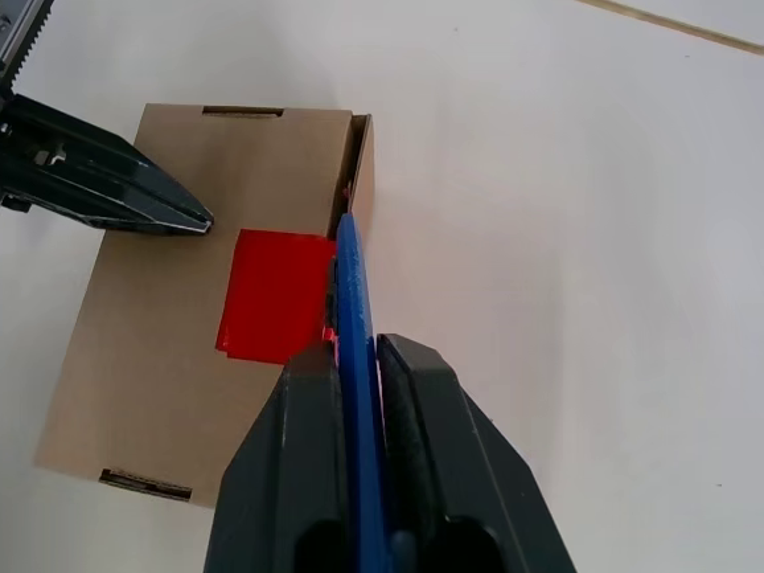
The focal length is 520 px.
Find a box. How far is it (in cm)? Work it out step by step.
Location: (151, 414)
Opposite edges: (151, 492), (276, 108)
Apparent span = √((276 - 151)² + (492 - 108)²) = 404 px
Actual span ≈ 13.5 cm
Distance = focal length × actual span / apparent span = 520 × 13.5 / 404 = 17.4 cm
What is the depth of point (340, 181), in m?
0.175
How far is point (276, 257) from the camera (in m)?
0.168
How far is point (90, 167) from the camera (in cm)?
16.9
